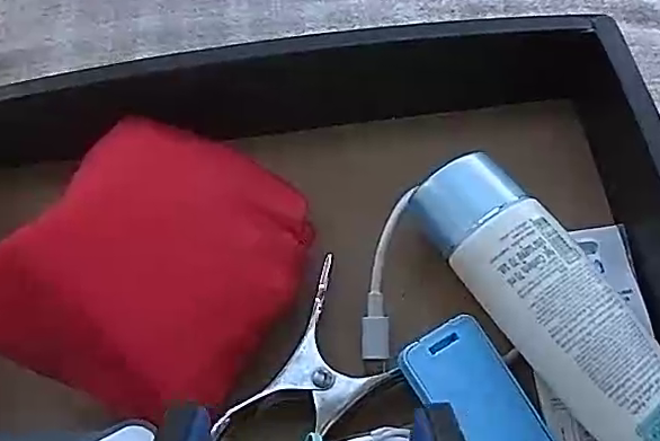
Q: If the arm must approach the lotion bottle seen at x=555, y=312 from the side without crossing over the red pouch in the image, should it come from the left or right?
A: right
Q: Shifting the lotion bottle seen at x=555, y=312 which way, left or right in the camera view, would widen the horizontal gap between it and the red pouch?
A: right
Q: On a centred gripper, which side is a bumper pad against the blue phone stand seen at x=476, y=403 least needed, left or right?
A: left
